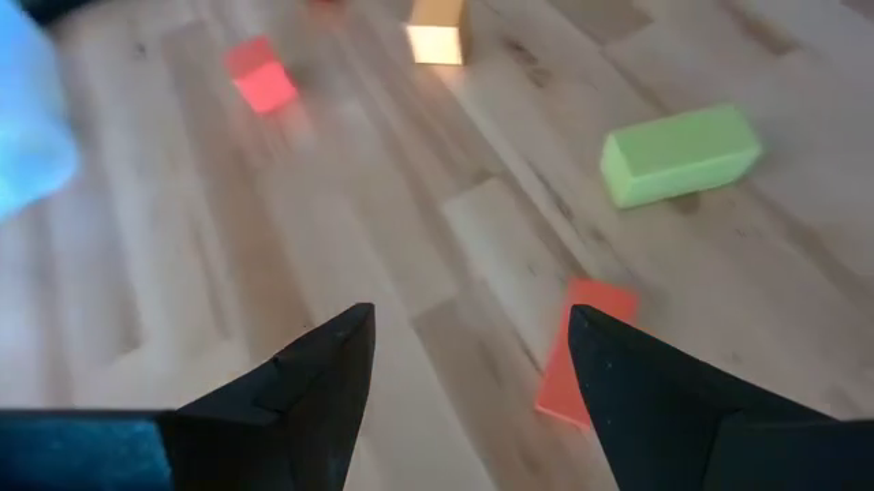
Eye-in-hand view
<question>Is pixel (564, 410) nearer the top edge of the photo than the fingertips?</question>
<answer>No.</answer>
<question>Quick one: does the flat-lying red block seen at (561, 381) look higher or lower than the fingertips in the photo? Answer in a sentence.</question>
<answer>The flat-lying red block seen at (561, 381) is lower in the photo.</answer>
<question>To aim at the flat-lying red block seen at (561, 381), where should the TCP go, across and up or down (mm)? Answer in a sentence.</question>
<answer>Aiming the tool tip at the flat-lying red block seen at (561, 381) without moving forward requires 41 mm right and 60 mm down.</answer>
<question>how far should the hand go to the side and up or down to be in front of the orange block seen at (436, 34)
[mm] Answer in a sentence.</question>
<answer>To face the orange block seen at (436, 34) head-on, the hand should translate 13 mm left and 87 mm up.</answer>
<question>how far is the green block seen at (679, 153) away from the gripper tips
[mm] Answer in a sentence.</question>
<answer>Measured at the fingertips, my distance to the green block seen at (679, 153) is 149 mm.</answer>
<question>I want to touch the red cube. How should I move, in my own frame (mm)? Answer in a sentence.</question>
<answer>The arm brings its fingertips to the red cube by translating the gripper 123 mm left, 64 mm up and 199 mm forward.</answer>
